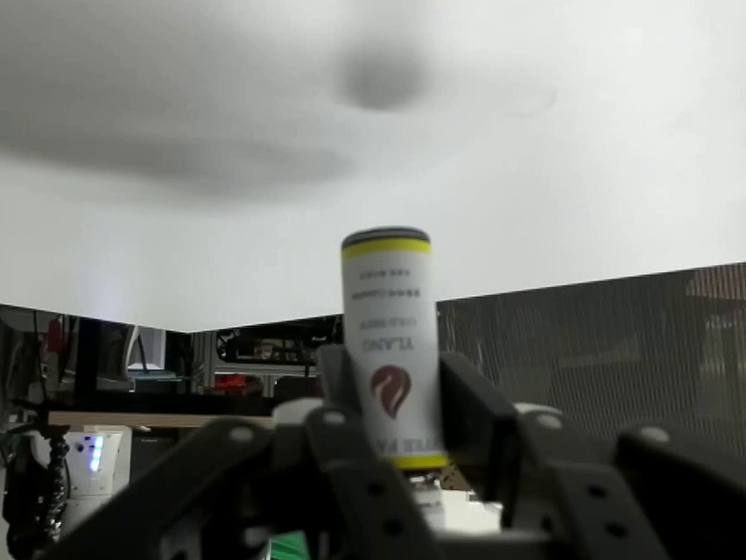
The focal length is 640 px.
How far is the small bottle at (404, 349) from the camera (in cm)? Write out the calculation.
Real span ≈ 2.2 cm
Opposite edges: (348, 354), (438, 347)
Apparent span = √((438 - 348)² + (354 - 347)²) = 90 px
Distance = focal length × real span / apparent span = 640 × 2.2 / 90 = 15.6 cm
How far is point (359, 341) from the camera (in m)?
0.158
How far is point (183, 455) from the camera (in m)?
0.113
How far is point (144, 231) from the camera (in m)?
0.252
